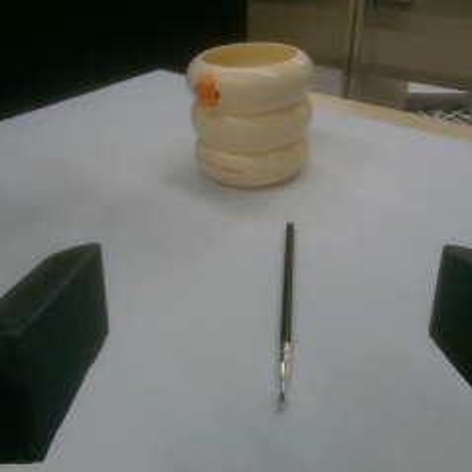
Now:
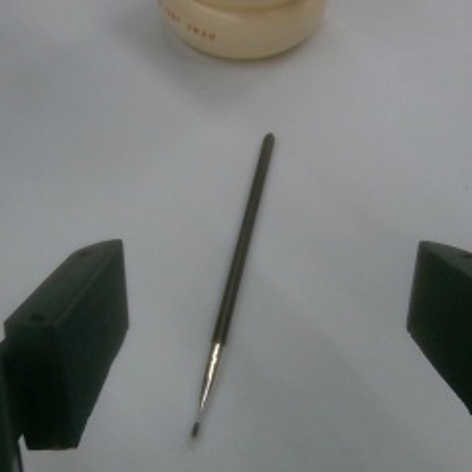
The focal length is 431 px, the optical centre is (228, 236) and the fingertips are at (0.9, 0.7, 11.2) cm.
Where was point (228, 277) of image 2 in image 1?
[282, 306]
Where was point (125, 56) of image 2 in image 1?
[175, 193]
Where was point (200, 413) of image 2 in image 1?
[283, 386]
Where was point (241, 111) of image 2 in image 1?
[264, 215]
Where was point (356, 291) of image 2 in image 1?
[383, 309]
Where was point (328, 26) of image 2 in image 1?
[314, 164]
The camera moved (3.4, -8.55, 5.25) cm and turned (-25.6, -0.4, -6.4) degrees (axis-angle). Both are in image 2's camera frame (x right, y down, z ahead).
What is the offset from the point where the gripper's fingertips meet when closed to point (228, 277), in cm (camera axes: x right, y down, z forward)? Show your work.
Same point in image 1: (282, 306)
Lens distortion: small
Without the rotation = (282, 306) rotated by (25.6, 0.4, 6.4) degrees = (289, 116)
Parallax in y = 116 - 277 = -161 px
Pixels from centre = 116 - 236 = -120 px
Depth = (focal length * move down - pixels from centre * move ahead) / parallax = (431 * (-8.55) - (-120) * 5.25) / (-161) = (-3685.05 - (-630)) / (-161) = -3055.05 / (-161) = 19.0 cm
Right of the camera = (x - centre x) * depth / focal length = (228 - 228) * 19.0 / 431 = 0.0 cm
Down from the camera = (y - centre y) * depth / focal length = (277 - 236) * 19.0 / 431 = 1.8 cm
Offset = (right, down, depth) - fingertips = (0.0, 1.8, 19.0) - (0.9, 0.7, 11.2) = (-0.9, 1.1, 7.8) cm
Is that point where the fingertips would close? no
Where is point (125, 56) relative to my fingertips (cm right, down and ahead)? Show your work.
Same point in image 1: (175, 193)
Lens distortion: small
Without the rotation = (175, 193) rotated by (25.6, 0.4, 6.4) degrees = (188, -32)
Parallax in y = -32 - 56 = -88 px
Pixels from centre = -32 - 236 = -268 px
Depth = (focal length * move down - pixels from centre * move ahead) / parallax = (431 * (-8.55) - (-268) * 5.25) / (-88) = (-3685.05 - (-1407)) / (-88) = -2278.05 / (-88) = 25.9 cm
Right of the camera = (x - centre x) * depth / focal length = (125 - 228) * 25.9 / 431 = -6.2 cm
Down from the camera = (y - centre y) * depth / focal length = (56 - 236) * 25.9 / 431 = -10.8 cm
Offset = (right, down, depth) - fingertips = (-6.2, -10.8, 25.9) - (0.9, 0.7, 11.2) = (-7.1, -11.5, 14.7) cm
Is that point where the fingertips would close? no
